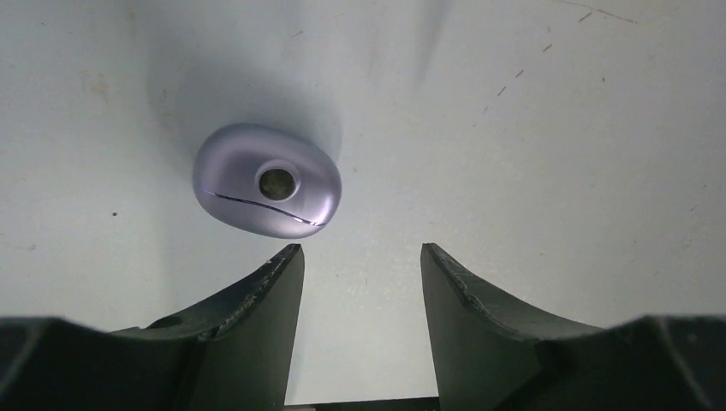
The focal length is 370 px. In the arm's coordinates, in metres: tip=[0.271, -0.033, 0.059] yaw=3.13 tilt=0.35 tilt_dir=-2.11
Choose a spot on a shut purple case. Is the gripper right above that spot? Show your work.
Shut purple case: at (267, 180)
Spot straight below the gripper: (344, 191)
Error right in the picture ≈ -0.035 m
Error up in the picture ≈ 0.023 m
Picture right, in the arm's axes = (cos(yaw), sin(yaw)) = (cos(3.13), sin(3.13)) = (-1.000, 0.012)
Picture up, in the arm's axes = (-sin(yaw), cos(yaw)) = (-0.012, -1.000)
Move = error right × picture right + error up × picture up = -0.035 × (-1.000, 0.012) + 0.023 × (-0.012, -1.000) = (0.035, -0.023) m
Goal = tip + move = (0.271, -0.033) + (0.035, -0.023) = (0.306, -0.056) m
Distance to move = √(0.035² + (-0.023)²) = 0.042 m
Lined up (within 0.02 m)? 0.042 ≥ 0.02, so no
